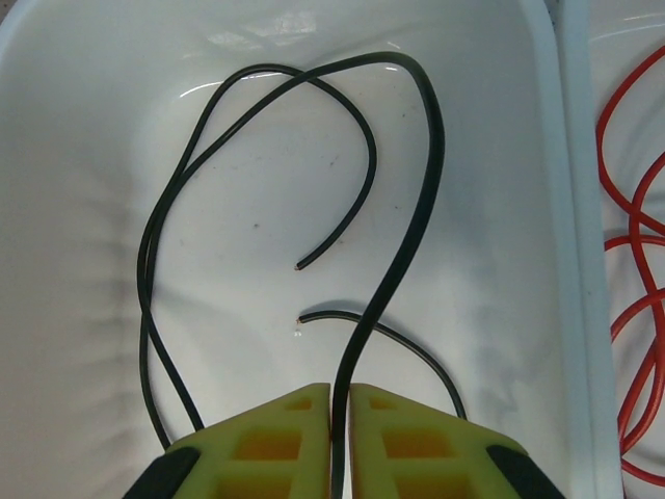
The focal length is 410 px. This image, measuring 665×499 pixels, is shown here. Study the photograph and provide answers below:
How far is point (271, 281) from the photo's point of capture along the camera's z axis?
0.555 ft

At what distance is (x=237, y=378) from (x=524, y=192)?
128 mm

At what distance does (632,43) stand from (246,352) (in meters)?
0.19

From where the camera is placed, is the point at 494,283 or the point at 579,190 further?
the point at 494,283

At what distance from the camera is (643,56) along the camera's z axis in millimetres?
154

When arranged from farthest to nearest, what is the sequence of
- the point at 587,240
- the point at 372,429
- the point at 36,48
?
the point at 36,48 → the point at 587,240 → the point at 372,429

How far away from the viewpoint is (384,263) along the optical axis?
16.3 centimetres

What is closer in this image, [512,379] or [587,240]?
[587,240]

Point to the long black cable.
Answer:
[421,211]

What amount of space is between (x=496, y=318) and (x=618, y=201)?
64 millimetres

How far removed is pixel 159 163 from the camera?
176 mm

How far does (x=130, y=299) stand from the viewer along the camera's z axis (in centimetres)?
17.1

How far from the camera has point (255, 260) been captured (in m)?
0.17

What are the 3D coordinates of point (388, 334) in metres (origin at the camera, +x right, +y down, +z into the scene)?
(0.021, 0.031, 0.159)

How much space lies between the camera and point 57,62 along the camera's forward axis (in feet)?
0.43

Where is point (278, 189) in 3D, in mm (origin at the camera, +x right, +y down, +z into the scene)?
(-23, -27, 171)

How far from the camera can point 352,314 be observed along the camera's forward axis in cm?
16.2
